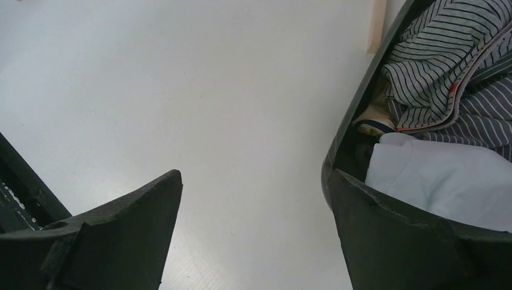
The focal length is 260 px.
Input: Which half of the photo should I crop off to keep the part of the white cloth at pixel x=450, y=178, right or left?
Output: left
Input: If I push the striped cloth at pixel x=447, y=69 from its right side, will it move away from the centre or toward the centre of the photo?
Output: toward the centre
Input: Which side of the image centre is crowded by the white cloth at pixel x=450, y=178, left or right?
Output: right
